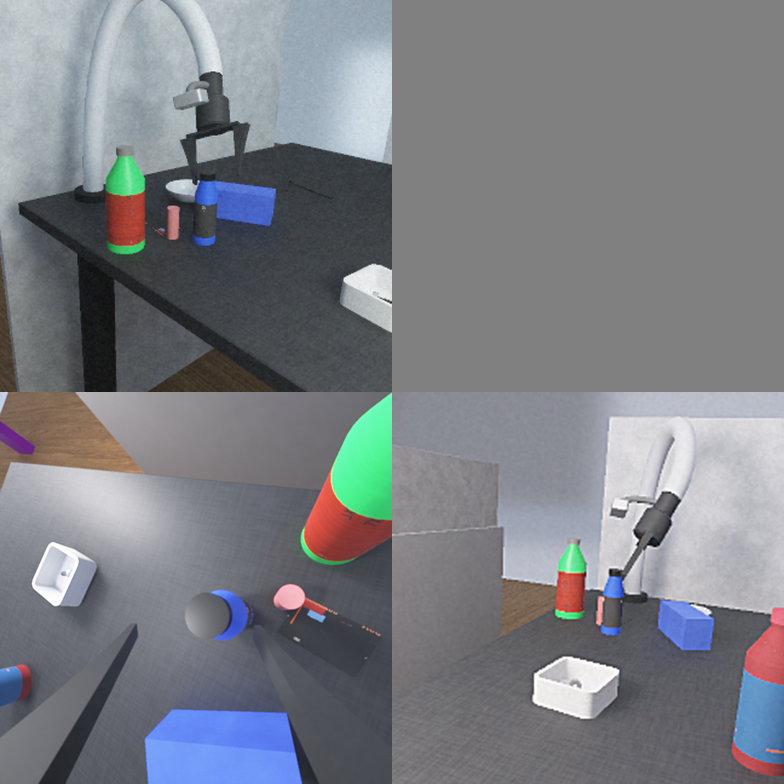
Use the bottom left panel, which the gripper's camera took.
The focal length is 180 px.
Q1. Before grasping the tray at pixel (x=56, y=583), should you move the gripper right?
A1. nope

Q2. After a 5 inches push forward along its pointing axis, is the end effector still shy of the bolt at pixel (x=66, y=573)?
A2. yep

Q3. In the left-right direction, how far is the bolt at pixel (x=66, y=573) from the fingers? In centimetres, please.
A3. Approximately 24.7 centimetres to the left.

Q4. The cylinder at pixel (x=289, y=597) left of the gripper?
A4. nope

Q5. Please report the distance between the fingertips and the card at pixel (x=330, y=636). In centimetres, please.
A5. Distance is 16.9 centimetres.

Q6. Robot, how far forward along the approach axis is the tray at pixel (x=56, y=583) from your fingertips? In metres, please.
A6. Around 0.241 metres to go.

